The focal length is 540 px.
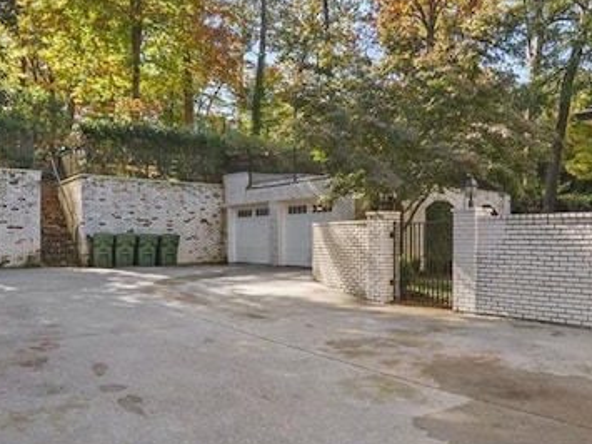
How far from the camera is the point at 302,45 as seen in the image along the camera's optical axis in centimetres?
2227

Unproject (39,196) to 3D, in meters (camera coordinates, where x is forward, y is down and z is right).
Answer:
(16.27, -0.74, -7.48)

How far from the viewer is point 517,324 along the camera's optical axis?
7.32 m

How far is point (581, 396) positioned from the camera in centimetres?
412

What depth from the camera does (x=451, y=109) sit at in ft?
32.3

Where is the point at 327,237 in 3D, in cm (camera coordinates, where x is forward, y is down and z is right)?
(1168, 35, 71)

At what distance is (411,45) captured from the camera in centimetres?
1121

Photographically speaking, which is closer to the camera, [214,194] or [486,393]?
[486,393]

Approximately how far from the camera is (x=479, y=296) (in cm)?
826

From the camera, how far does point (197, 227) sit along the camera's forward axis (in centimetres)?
1854

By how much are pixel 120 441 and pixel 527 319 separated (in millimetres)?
6128

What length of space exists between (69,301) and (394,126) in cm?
628

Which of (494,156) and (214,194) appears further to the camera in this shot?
(214,194)

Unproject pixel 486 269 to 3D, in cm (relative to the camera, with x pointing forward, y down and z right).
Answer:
(819, 74, 296)

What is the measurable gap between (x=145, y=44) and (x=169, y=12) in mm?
1810

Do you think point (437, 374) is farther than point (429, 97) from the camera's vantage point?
No

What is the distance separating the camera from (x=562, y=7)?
46.5 feet

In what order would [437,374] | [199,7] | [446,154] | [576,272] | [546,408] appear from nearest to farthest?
1. [546,408]
2. [437,374]
3. [576,272]
4. [446,154]
5. [199,7]

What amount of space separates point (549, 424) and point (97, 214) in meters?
15.3

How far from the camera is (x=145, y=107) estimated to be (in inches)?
822

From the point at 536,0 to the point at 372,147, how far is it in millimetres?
8022

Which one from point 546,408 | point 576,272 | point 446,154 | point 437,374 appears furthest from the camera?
point 446,154

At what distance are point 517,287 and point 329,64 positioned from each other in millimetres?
6012
